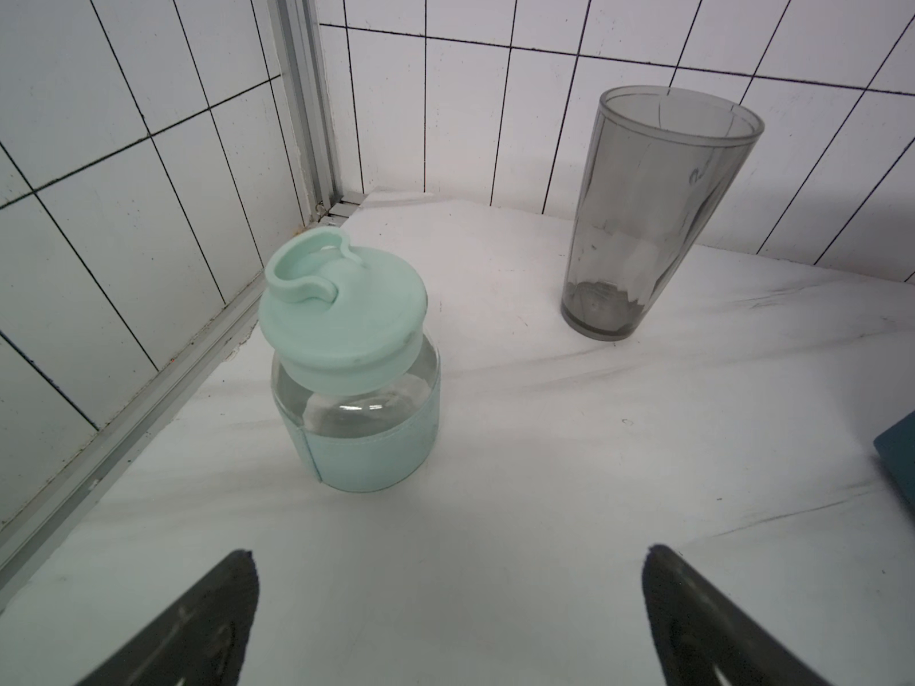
What is the fingertip distance to the grey tumbler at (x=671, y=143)?
[A] 5.1 inches
[B] 7.7 inches
[B] 7.7 inches
